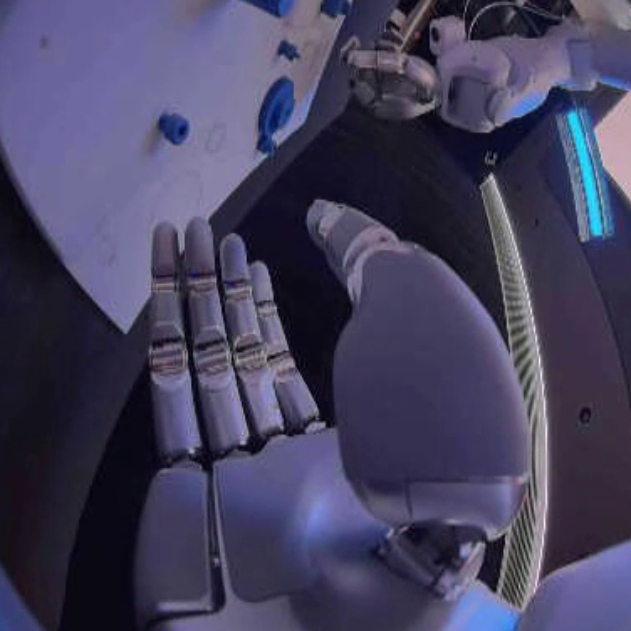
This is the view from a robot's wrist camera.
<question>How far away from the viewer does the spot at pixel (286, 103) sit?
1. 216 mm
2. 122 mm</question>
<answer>1.</answer>
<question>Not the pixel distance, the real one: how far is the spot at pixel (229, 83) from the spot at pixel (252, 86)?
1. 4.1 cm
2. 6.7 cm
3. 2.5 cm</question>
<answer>1.</answer>
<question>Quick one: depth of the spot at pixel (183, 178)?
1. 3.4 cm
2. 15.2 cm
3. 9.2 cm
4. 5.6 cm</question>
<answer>2.</answer>
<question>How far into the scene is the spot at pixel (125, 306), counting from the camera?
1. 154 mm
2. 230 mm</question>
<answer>1.</answer>
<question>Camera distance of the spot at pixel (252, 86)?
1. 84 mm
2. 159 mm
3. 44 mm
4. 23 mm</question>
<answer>2.</answer>
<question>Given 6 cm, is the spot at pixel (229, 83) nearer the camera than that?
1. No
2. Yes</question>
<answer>1.</answer>
